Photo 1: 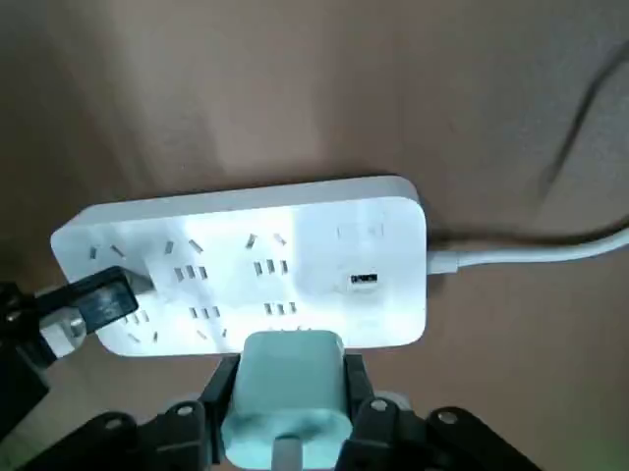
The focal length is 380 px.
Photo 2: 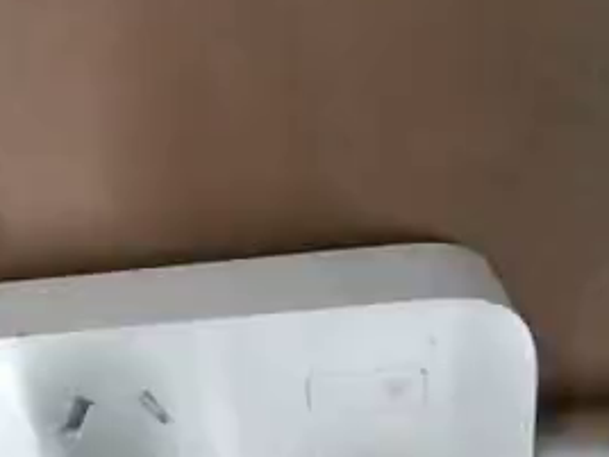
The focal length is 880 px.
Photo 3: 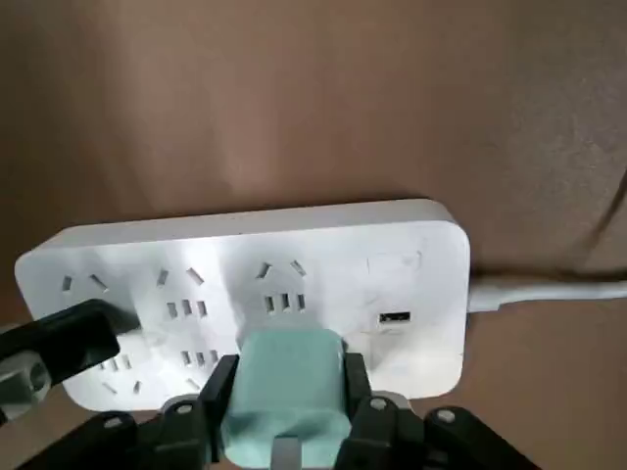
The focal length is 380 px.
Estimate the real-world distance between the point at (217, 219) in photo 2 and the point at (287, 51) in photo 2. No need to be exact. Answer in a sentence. The distance from the point at (217, 219) in photo 2 to the point at (287, 51) in photo 2 is 3 centimeters.
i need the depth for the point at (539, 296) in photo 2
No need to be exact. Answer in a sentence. The depth of the point at (539, 296) in photo 2 is 18 centimeters.
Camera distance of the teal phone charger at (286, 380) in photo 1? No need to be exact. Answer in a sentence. Looking through the camera, the teal phone charger at (286, 380) in photo 1 is about 13 centimeters away.
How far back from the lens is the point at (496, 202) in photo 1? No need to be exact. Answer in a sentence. The picture puts the point at (496, 202) in photo 1 at a depth of 19 centimeters.
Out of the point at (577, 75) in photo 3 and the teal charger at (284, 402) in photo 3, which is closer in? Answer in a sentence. Of the point at (577, 75) in photo 3 and the teal charger at (284, 402) in photo 3, nearest the camera position is the teal charger at (284, 402) in photo 3.
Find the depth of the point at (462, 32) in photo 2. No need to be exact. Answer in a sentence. The distance from the camera to the point at (462, 32) in photo 2 is 16 centimeters.
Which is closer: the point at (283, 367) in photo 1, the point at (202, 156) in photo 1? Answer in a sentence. Of the point at (202, 156) in photo 1 and the point at (283, 367) in photo 1, the one nearer the lens is the point at (283, 367) in photo 1.
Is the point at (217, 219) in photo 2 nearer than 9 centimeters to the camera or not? Nope
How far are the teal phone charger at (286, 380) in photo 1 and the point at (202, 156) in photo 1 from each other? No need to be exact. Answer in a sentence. Between the teal phone charger at (286, 380) in photo 1 and the point at (202, 156) in photo 1, the distance is 12 centimeters.
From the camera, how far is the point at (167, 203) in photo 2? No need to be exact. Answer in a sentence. Relative to the camera, the point at (167, 203) in photo 2 sits at a depth of 17 centimeters.
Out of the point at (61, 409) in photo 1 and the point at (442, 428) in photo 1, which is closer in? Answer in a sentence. Of the point at (61, 409) in photo 1 and the point at (442, 428) in photo 1, the camera is closer to the point at (442, 428) in photo 1.
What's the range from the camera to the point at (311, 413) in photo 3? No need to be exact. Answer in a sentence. The depth of the point at (311, 413) in photo 3 is 12 centimeters.
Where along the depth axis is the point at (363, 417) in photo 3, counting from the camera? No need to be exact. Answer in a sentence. The z-distance from the camera to the point at (363, 417) in photo 3 is 10 centimeters.
